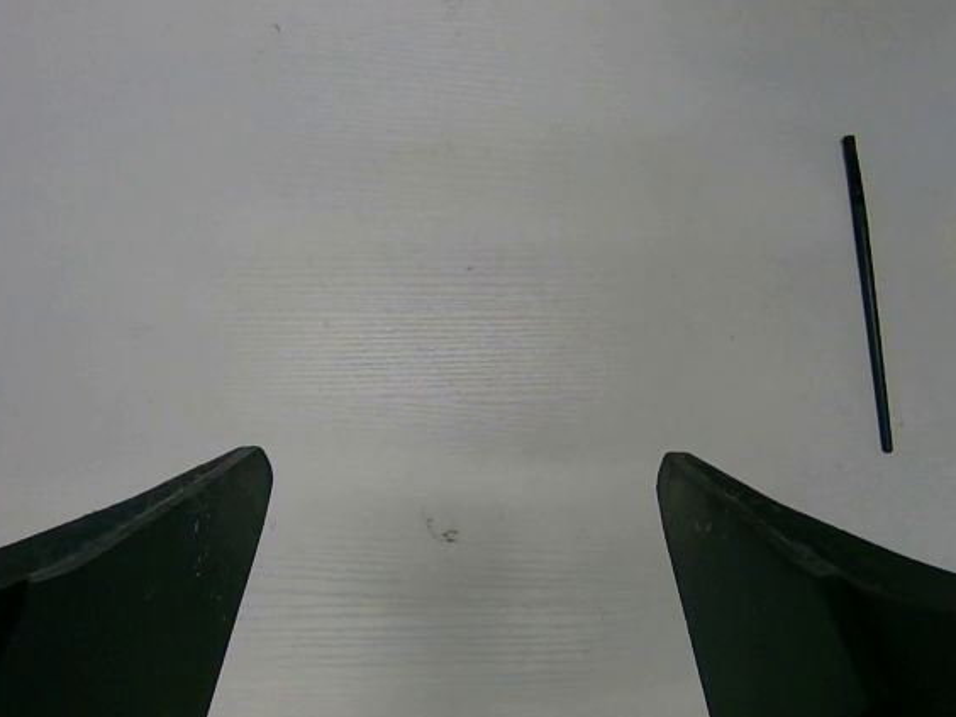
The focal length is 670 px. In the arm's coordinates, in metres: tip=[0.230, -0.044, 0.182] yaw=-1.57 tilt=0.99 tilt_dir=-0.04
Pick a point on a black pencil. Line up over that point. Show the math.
Black pencil: pixel (858, 207)
Spot straight below the gripper: (457, 459)
Gap right in the picture ≈ 0.202 m
Gap up in the picture ≈ 0.128 m
Picture right, in the arm's axes = (cos(yaw), sin(yaw)) = (cos(-1.57), sin(-1.57)) = (0.001, -1.000)
Picture up, in the arm's axes = (-sin(yaw), cos(yaw)) = (1.000, 0.001)
Move = gap right * picture right + gap up * picture up = 0.202 * (0.001, -1.000) + 0.128 * (1.000, 0.001) = (0.128, -0.202) m
Goal = tip + move = (0.230, -0.044) + (0.128, -0.202) = (0.358, -0.246) m
Distance to move = sqrt(0.128^2 + (-0.202)^2) = 0.239 m
Lined up before moving (within 0.02 m)? 0.239 >= 0.02, so no
